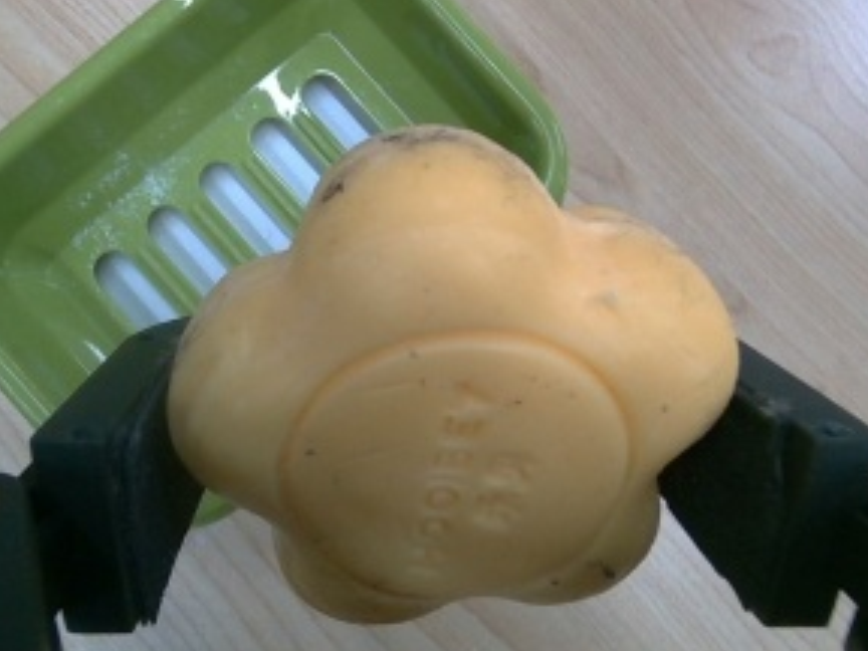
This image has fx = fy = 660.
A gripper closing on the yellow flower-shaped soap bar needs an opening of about 2 inches.
